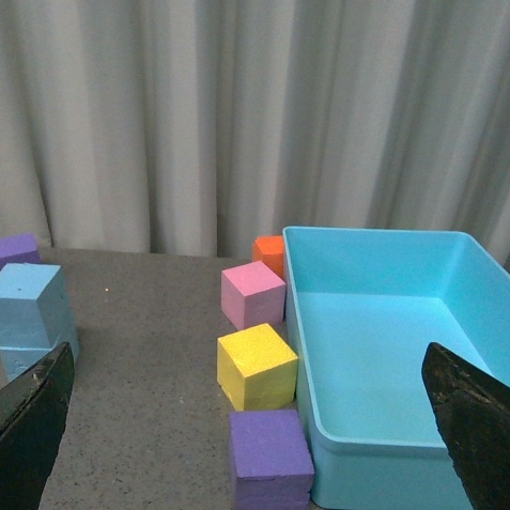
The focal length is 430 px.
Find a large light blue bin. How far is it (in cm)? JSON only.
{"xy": [373, 295], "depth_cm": 59.8}
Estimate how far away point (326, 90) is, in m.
0.63
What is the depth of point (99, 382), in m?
0.46
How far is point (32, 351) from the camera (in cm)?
41.9
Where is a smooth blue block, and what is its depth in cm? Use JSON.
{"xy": [25, 302], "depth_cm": 38.8}
